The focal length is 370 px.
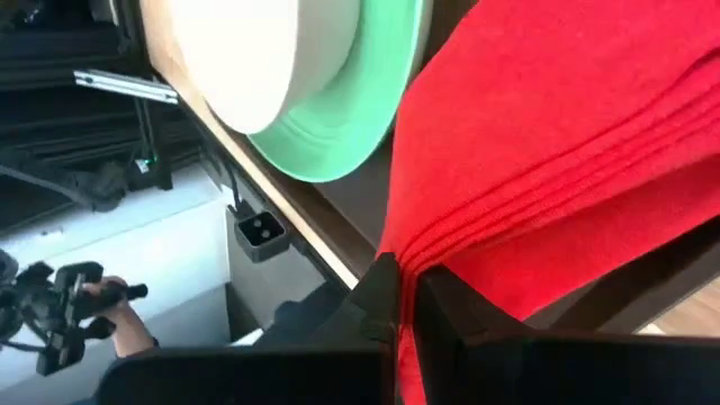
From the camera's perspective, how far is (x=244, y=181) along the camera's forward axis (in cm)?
46.5

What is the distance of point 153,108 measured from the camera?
0.657 m

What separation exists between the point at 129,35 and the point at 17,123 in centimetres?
213.6

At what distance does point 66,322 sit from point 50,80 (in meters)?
0.361

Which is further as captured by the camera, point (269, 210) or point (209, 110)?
point (209, 110)

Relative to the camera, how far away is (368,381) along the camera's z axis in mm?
35

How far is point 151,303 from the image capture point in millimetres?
3010

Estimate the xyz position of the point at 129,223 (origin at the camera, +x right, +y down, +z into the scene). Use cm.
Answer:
(-166.9, 13.7, 254.5)

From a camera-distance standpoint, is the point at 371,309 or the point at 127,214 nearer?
the point at 371,309

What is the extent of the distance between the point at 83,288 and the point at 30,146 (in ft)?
7.274

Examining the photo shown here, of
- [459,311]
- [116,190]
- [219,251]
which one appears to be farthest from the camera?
[219,251]

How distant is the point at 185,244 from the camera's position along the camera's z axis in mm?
2931

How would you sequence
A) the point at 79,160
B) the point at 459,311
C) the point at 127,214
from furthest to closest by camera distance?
the point at 127,214
the point at 79,160
the point at 459,311

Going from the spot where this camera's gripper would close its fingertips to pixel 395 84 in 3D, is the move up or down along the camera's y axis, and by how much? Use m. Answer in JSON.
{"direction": "up", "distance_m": 0.089}

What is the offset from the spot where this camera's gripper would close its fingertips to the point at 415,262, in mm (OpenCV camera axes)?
(2, -3, -16)

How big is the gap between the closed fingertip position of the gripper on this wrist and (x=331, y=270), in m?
0.288

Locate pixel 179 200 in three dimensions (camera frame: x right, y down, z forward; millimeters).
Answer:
(-1432, -24, 2773)

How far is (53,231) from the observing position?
2312 millimetres

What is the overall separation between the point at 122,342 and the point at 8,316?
0.153 metres

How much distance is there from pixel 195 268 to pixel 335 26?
11.024 feet

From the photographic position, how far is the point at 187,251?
298.3cm

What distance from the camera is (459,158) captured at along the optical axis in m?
0.117

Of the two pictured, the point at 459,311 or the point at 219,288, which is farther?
the point at 219,288

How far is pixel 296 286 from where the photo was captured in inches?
95.32

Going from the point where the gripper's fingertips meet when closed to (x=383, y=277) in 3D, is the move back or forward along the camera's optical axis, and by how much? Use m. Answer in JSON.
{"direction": "back", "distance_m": 0.025}

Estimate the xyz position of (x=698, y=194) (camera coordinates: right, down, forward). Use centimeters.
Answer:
(11.1, -0.3, 12.0)

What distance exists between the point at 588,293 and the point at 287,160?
0.739ft
